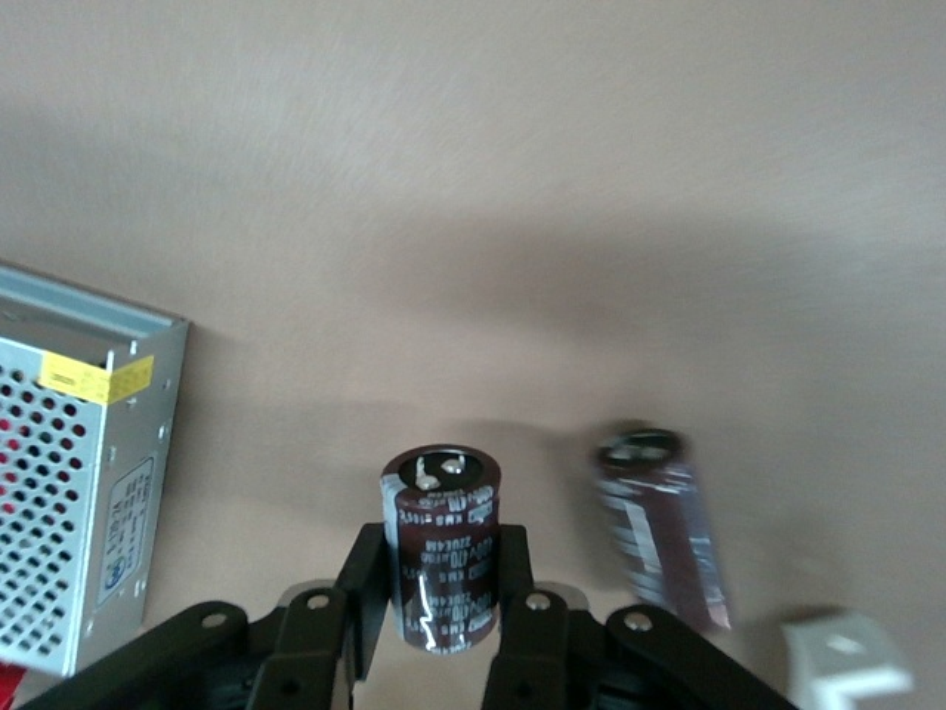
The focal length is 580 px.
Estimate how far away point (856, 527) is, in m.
0.192
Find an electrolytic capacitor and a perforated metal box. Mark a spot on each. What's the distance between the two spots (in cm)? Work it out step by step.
Electrolytic capacitor: pixel (439, 549), depth ≈ 13.6 cm
Perforated metal box: pixel (74, 490), depth ≈ 16.3 cm
Offset across the image ≈ 10.7 cm
Depth offset = 16.3 − 13.6 = 2.7 cm
Straight-line distance = √(offset across the image² + depth offset²) = √(10.7² + 2.7²) = 11.0 cm
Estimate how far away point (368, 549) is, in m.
0.145
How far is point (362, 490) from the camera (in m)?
0.199
